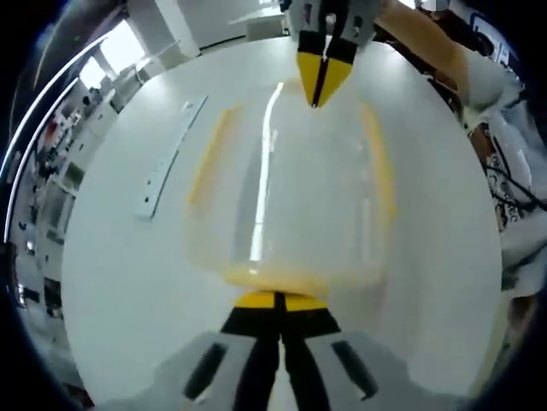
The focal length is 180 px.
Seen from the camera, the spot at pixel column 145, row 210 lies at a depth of 23.2 centimeters.
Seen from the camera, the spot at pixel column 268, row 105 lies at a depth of 27.3 centimeters.
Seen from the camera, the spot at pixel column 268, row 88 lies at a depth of 29.8 centimeters.
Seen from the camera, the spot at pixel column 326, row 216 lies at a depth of 18.3 centimeters.
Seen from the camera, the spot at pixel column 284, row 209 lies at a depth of 19.5 centimeters.
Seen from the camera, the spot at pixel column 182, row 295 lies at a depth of 17.2 centimeters.
